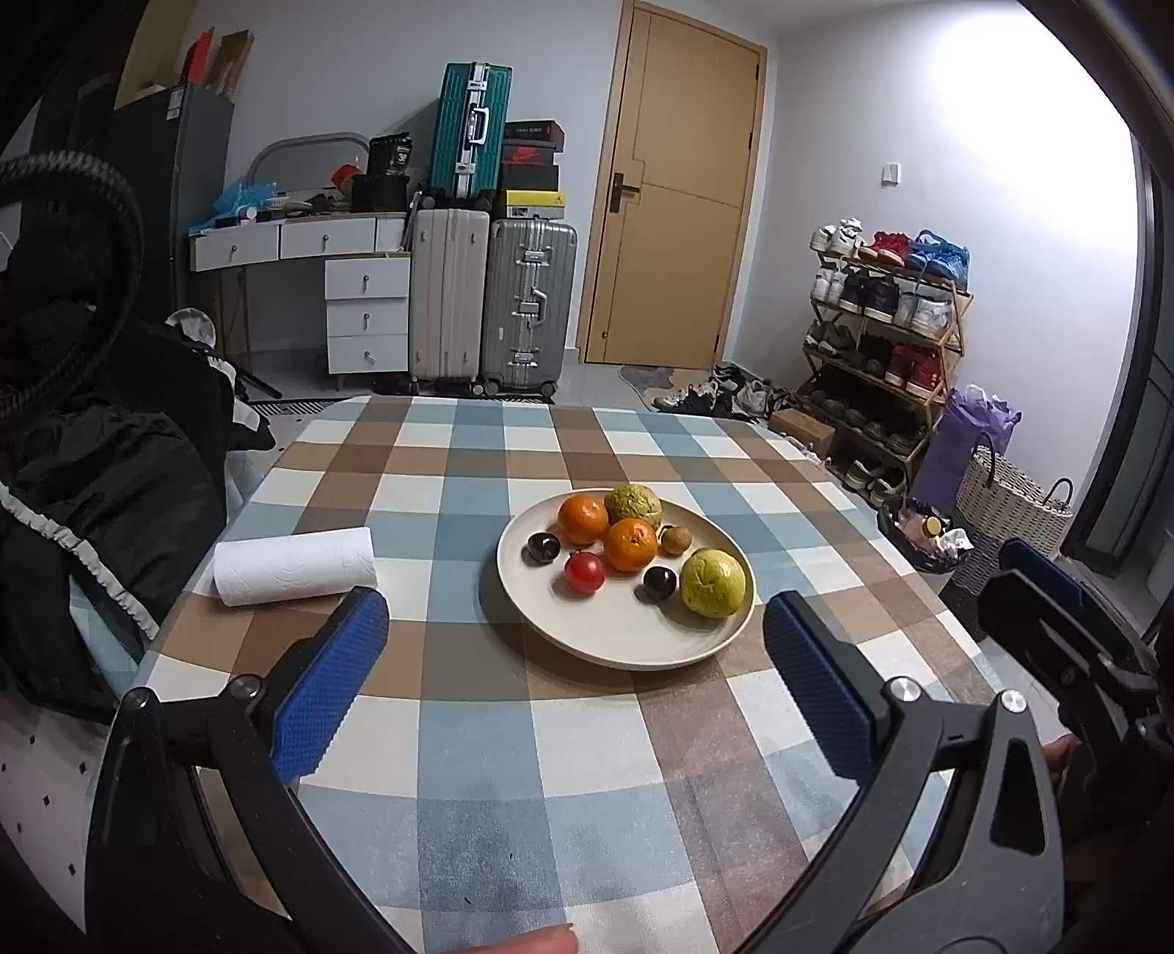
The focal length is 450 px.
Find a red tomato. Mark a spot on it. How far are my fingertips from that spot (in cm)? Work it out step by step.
Where the fingertips would meet: at (574, 580), depth ≈ 13.1 cm
Red tomato: at (584, 573), depth ≈ 35.1 cm
Forward = object depth − fingertip depth = 35.1 − 13.1 = 22.0 cm
Right of the fingertips ≈ 0.8 cm
Down from the fingertips ≈ 5.3 cm
Total distance = √(forward² + right² + down²) = √(22.0² + 0.8² + 5.3²) = 22.6 cm
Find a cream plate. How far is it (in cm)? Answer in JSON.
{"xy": [624, 639], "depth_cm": 32.4}
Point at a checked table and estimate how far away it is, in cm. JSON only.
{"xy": [478, 771], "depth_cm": 21.6}
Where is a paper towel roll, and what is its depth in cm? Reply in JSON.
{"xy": [296, 566], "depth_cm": 28.7}
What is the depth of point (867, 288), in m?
1.470
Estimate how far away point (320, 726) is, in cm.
7.1
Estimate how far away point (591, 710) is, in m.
0.268
